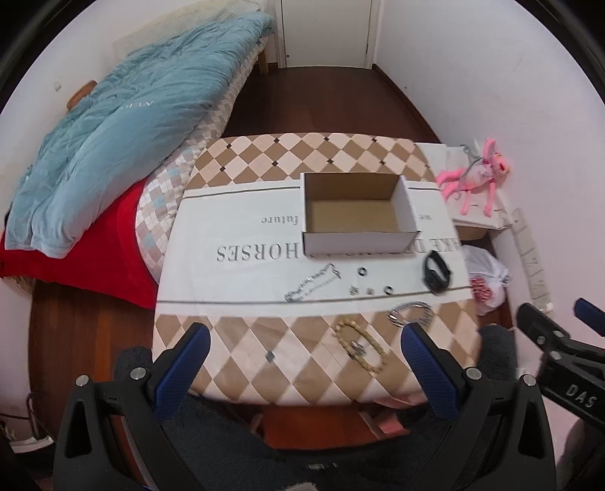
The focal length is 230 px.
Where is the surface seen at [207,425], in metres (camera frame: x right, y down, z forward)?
(-0.139, 0.241, 0.245)

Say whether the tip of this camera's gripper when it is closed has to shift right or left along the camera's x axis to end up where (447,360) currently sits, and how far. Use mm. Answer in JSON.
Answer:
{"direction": "right", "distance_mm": 58}

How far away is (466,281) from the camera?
0.355m

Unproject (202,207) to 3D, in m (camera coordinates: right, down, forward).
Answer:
(-0.206, -0.101, 0.432)

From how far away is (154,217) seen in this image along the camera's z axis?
0.402 m

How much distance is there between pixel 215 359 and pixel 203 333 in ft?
0.839

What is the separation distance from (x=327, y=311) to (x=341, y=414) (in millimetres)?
526

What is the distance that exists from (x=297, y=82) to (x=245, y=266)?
1.855 m

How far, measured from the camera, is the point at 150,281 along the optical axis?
44.9 cm

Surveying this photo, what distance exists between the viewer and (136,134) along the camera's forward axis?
1.166ft

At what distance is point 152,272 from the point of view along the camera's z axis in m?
0.429

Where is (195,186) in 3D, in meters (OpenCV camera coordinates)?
(-0.241, -0.155, 0.457)

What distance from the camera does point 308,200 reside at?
0.426 metres

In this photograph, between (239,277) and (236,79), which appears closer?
(239,277)

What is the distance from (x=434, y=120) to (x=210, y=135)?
1.265 m

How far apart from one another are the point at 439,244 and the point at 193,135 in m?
0.661

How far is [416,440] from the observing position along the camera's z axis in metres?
0.239

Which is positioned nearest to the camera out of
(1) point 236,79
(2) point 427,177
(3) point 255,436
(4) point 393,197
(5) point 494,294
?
(3) point 255,436

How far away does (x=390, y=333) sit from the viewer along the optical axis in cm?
32.5

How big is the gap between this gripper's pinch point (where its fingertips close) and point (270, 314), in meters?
0.224

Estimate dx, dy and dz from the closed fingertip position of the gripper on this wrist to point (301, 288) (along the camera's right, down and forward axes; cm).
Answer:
(-0.4, 1.4, 22.8)

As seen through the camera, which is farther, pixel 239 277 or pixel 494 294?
pixel 494 294

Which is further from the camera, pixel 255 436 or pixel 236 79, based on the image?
pixel 236 79

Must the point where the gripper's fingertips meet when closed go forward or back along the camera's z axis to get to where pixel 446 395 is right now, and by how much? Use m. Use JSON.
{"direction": "back", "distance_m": 0.069}

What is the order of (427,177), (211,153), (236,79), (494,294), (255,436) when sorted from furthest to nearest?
(236,79)
(494,294)
(211,153)
(427,177)
(255,436)

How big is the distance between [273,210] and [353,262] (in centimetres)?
17.4

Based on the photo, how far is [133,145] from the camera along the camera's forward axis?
0.353 m
